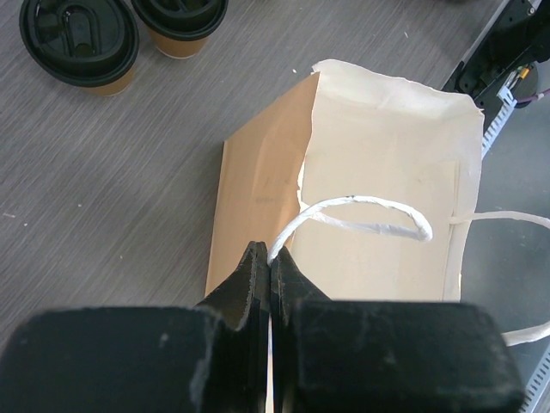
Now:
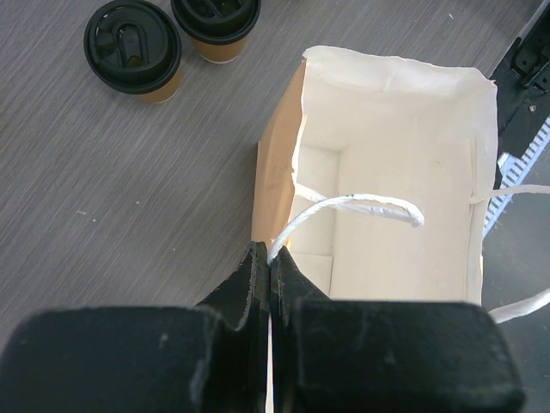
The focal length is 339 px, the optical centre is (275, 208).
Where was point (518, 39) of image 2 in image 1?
[462, 63]
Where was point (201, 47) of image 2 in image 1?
[160, 40]
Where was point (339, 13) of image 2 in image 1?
[303, 19]
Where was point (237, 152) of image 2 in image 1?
[194, 155]
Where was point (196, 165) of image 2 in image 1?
[148, 167]
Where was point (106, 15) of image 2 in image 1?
out of view
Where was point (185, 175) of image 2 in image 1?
[135, 177]
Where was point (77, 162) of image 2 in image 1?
[5, 157]
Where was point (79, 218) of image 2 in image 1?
[6, 221]
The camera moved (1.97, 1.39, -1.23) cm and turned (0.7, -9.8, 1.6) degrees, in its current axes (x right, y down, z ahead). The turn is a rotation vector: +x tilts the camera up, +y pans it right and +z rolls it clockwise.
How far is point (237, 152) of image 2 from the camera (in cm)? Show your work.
Same point in image 1: (194, 155)
Lens distortion: small
Without the rotation = (194, 155) rotated by (-0.7, 9.8, -1.6) degrees = (252, 162)
Shift in x = 252 - 237 = 15 px
Pixels from centre = 252 - 275 = -23 px
Depth = (focal length · move right - pixels from centre · move ahead) / shift = (339 · 1.97 - (-23) · (-1.23)) / 15 = (667.83 - 28.29) / 15 = 639.54 / 15 = 42.6 cm
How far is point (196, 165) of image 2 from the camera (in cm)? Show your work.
Same point in image 1: (148, 167)
Lens distortion: small
Without the rotation = (148, 167) rotated by (-0.7, 9.8, -1.6) degrees = (210, 176)
Shift in x = 210 - 196 = 14 px
Pixels from centre = 210 - 275 = -65 px
Depth = (focal length · move right - pixels from centre · move ahead) / shift = (339 · 1.97 - (-65) · (-1.23)) / 14 = (667.83 - 79.95) / 14 = 587.88 / 14 = 42.0 cm
